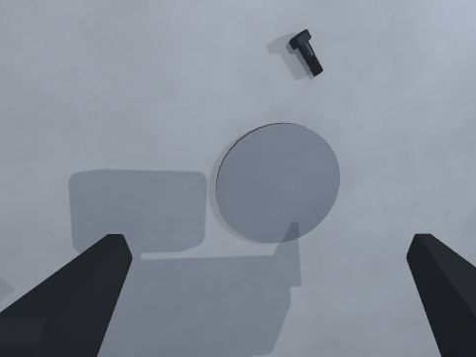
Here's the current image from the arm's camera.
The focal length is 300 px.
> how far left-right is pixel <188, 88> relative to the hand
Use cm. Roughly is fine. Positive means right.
-5
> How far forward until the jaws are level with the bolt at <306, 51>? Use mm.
126
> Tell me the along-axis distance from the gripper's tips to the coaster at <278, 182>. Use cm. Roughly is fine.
10
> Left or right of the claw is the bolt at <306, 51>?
right
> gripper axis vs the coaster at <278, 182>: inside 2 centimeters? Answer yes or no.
No.
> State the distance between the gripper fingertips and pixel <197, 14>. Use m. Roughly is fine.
0.14
